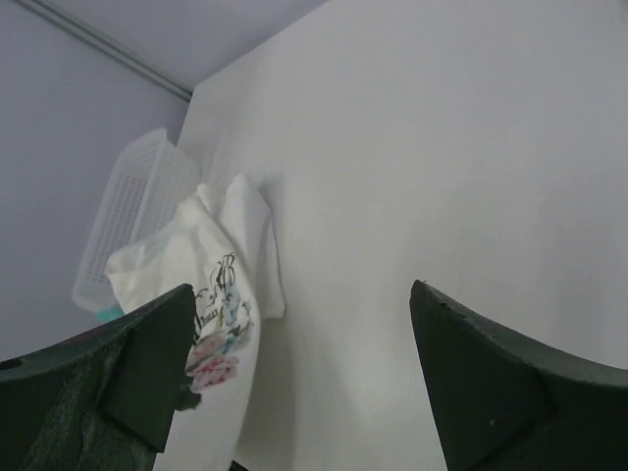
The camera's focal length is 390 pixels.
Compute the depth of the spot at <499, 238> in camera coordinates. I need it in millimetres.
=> 319
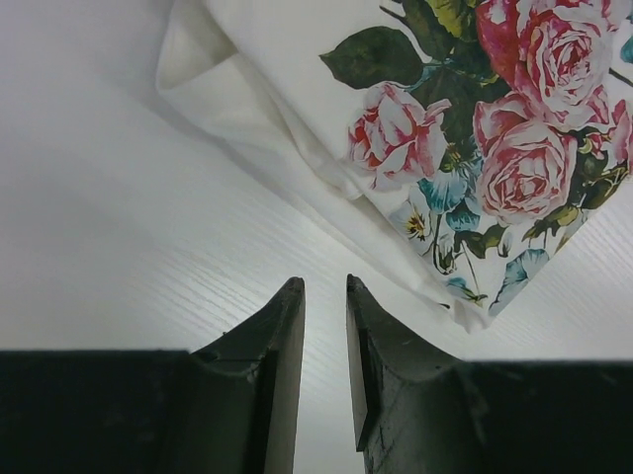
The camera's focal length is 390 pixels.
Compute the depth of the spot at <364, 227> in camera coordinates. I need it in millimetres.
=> 228
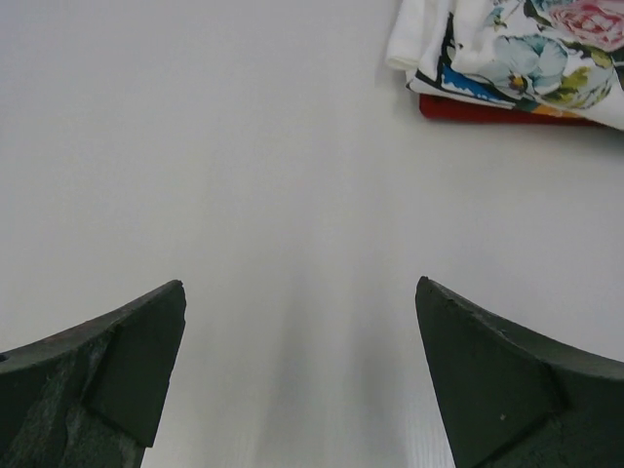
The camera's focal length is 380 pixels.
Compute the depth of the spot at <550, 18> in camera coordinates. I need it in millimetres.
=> 285
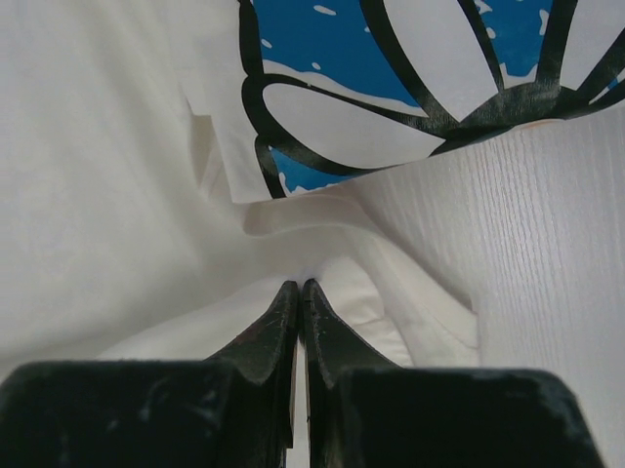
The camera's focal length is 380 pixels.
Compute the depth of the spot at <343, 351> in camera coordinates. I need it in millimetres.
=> 82
